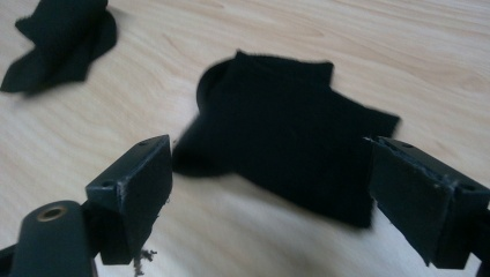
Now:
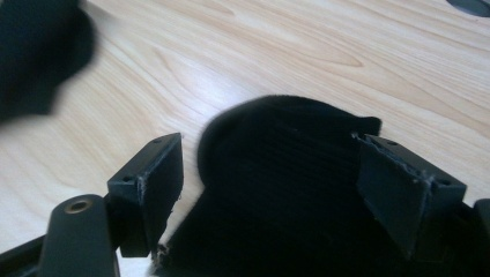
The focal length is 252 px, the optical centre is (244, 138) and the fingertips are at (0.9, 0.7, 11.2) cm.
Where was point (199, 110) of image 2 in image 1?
[197, 70]
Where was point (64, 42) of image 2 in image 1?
[94, 29]
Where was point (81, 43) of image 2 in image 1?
[105, 31]
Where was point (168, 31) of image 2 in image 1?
[173, 22]
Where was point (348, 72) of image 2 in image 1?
[312, 40]
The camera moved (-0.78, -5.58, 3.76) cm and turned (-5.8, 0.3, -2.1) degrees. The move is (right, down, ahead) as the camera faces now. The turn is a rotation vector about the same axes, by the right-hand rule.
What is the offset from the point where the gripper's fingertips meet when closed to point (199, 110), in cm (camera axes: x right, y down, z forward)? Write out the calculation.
In image 1: (197, 70)
Lens distortion: small
Without the rotation = (197, 70) rotated by (5.8, -0.3, 2.1) degrees = (197, 40)
Disparity in y = 40 - 110 = -70 px
Pixels from centre = 40 - 138 = -98 px
Depth = (focal length × move down - pixels from centre × move ahead) / disparity = (252 × (-5.58) - (-98) × 3.76) / (-70) = (-1406.16 - (-368.48)) / (-70) = -1037.68 / (-70) = 14.8 cm
Right of the camera = (x - centre x) × depth / focal length = (199 - 244) × 14.8 / 252 = -2.6 cm
Down from the camera = (y - centre y) × depth / focal length = (110 - 138) × 14.8 / 252 = -1.6 cm
From the fingertips = (right, down, depth) - fingertips = (-2.6, -1.6, 14.8) - (0.9, 0.7, 11.2) = (-3.5, -2.3, 3.6) cm
Is that point where the fingertips would close? no
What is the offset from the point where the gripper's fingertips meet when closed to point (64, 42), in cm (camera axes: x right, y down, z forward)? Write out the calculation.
In image 1: (94, 29)
Lens distortion: small
Without the rotation = (94, 29) rotated by (5.8, -0.3, 2.1) degrees = (89, -9)
Disparity in y = -9 - 42 = -51 px
Pixels from centre = -9 - 138 = -147 px
Depth = (focal length × move down - pixels from centre × move ahead) / disparity = (252 × (-5.58) - (-147) × 3.76) / (-51) = (-1406.16 - (-552.72)) / (-51) = -853.44 / (-51) = 16.7 cm
Right of the camera ≈ -12.1 cm
Down from the camera ≈ -6.5 cm
From the fingertips = (right, down, depth) - fingertips = (-12.1, -6.5, 16.7) - (0.9, 0.7, 11.2) = (-13.0, -7.2, 5.5) cm
Is that point where the fingertips would close? no
